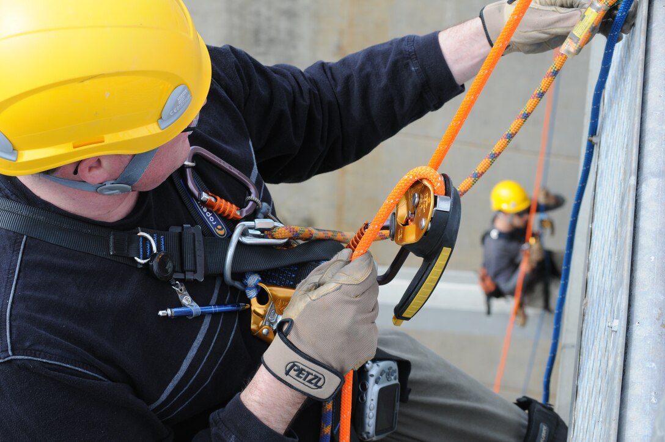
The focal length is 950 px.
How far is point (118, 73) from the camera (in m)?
1.078
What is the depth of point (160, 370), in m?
1.193
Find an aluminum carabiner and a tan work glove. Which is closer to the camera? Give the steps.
Aluminum carabiner: at (213, 197), depth ≈ 127.7 cm
Tan work glove: at (326, 327), depth ≈ 115.7 cm
Comparison: 115.7 < 127.7
Answer: tan work glove
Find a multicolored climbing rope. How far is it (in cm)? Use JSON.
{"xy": [514, 126], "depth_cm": 130.2}
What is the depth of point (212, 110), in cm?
133.5
